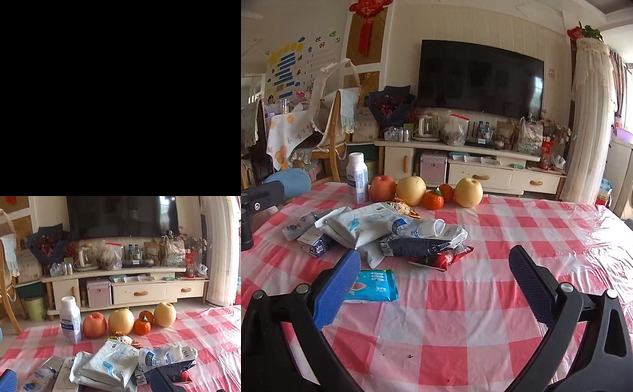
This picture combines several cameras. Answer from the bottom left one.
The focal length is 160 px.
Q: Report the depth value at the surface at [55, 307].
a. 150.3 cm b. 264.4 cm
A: a. 150.3 cm
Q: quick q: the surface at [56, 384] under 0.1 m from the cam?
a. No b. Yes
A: a. No
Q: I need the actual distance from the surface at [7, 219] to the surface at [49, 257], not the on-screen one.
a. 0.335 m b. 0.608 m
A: b. 0.608 m
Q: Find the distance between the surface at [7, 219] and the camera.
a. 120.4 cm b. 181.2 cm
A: a. 120.4 cm
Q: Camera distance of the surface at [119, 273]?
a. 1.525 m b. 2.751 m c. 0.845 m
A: a. 1.525 m
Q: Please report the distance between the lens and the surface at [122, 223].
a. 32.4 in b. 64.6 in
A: b. 64.6 in
